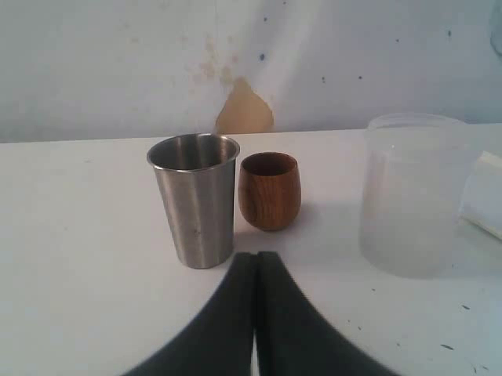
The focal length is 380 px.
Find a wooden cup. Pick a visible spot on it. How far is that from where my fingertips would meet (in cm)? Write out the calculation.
Where the fingertips would meet: at (254, 273), depth ≈ 12.0 cm
Wooden cup: at (269, 179), depth ≈ 42.2 cm
Forward = object depth - fingertip depth = 42.2 - 12.0 = 30.2 cm
Right of the fingertips ≈ 2.0 cm
Down from the fingertips ≈ -2.2 cm
Total distance = sqrt(forward^2 + right^2 + down^2) = sqrt(30.2^2 + 2.0^2 + (-2.2)^2) = 30.3 cm
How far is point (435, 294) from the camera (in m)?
0.37
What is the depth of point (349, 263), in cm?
40.8
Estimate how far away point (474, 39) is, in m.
0.68
